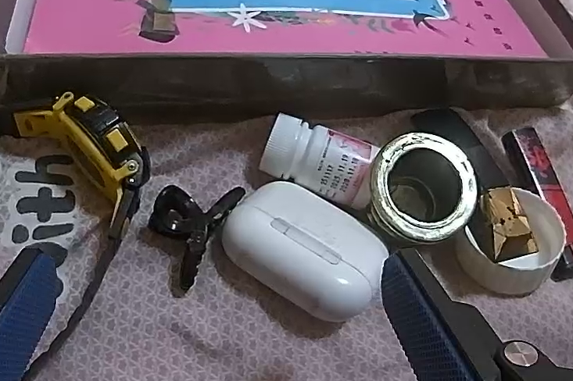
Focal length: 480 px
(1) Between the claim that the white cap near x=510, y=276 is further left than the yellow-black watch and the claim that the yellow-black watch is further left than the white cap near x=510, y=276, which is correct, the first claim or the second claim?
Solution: the second claim
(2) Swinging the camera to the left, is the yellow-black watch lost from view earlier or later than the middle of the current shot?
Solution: later
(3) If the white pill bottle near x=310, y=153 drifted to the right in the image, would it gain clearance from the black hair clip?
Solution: yes
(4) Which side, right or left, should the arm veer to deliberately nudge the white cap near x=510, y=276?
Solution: right
